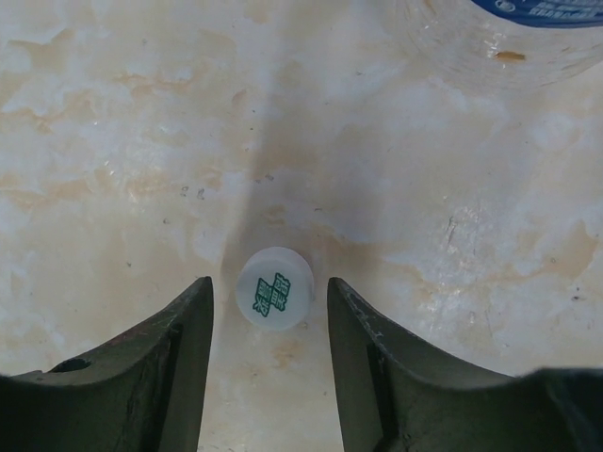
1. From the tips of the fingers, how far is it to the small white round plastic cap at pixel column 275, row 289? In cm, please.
0.3 cm
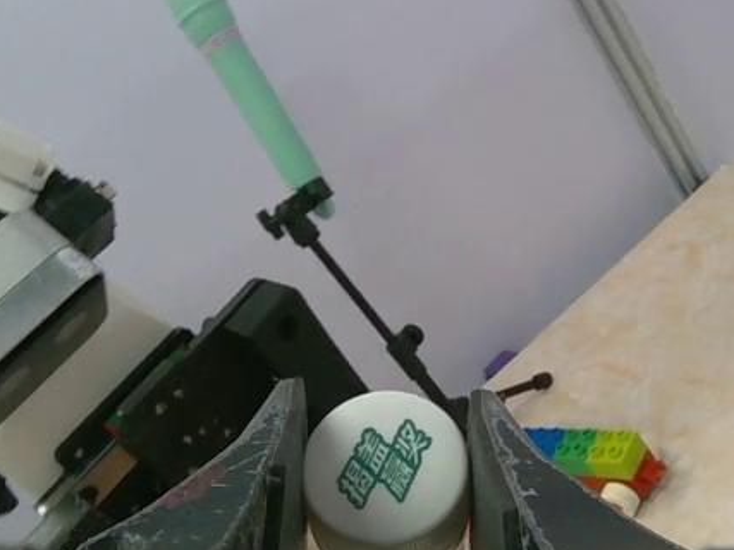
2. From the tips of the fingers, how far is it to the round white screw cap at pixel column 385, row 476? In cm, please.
2.8 cm
